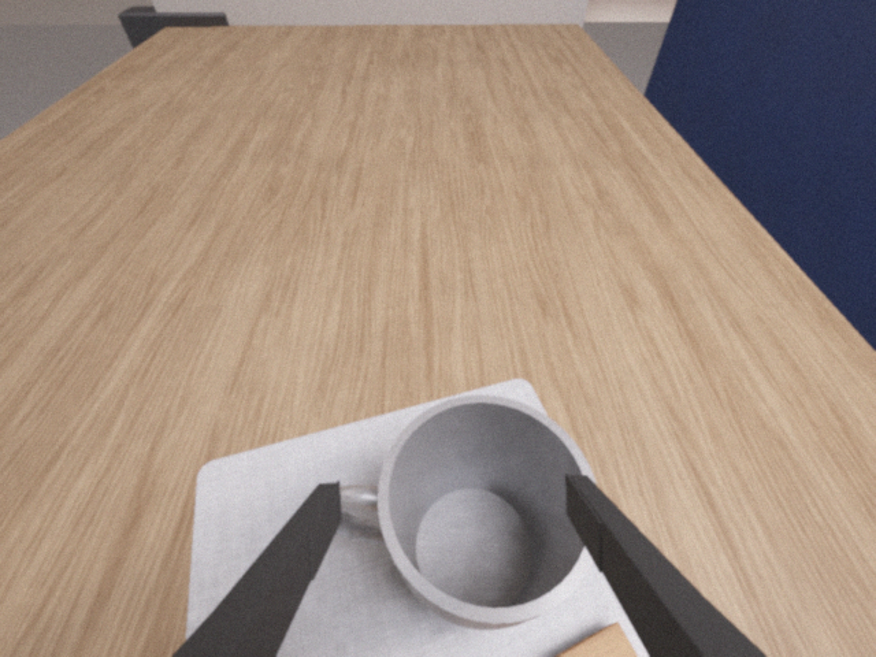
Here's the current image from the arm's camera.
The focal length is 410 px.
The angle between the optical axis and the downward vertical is 41°.
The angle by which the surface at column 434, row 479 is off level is 83°.
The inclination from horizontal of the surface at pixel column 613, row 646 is 0°.
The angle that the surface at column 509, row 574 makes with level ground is 0°.
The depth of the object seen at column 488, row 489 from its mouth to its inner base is 8.5 centimetres.
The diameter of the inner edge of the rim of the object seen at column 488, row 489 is 7.7 centimetres.
